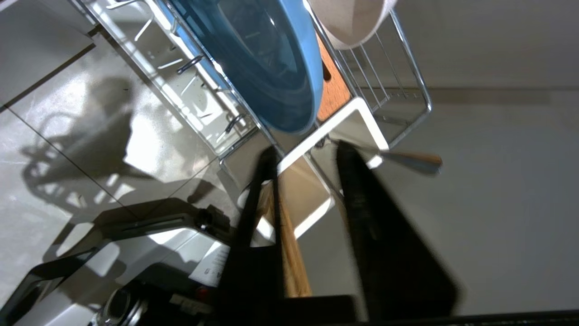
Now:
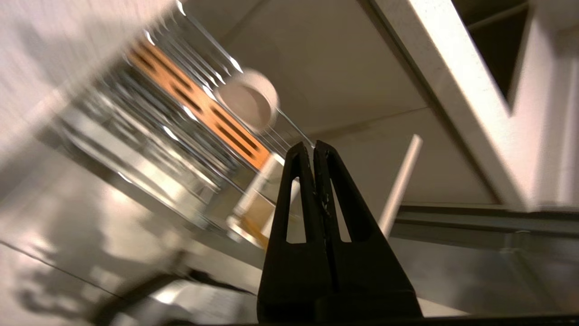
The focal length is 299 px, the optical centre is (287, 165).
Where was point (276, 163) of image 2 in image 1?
[348, 109]
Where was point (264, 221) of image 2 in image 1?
[298, 203]
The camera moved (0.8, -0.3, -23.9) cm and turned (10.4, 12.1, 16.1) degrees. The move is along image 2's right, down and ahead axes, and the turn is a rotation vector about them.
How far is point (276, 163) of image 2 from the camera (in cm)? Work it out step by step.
Match in image 1: (348, 109)
Lens distortion: small
Corrected for the turn = (348, 109) rotated by (-10.4, -12.1, -16.1) degrees = (274, 158)
Parallax in y = 158 - 163 = -5 px, too small to triangulate
Depth ≈ 54.4 cm
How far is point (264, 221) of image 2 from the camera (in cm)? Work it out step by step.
Match in image 1: (298, 203)
Lens distortion: small
Corrected for the turn = (298, 203) rotated by (-10.4, -12.1, -16.1) degrees = (253, 265)
Parallax in y = 265 - 221 = 44 px
Pixels from centre = 265 - 165 = 100 px
Depth = (focal length × move down - pixels from centre × move ahead) / parallax = (299 × (-0.3) - 100 × (-23.9)) / 44 = (-89.7 - (-2390)) / 44 = 2300.3 / 44 = 52.3 cm
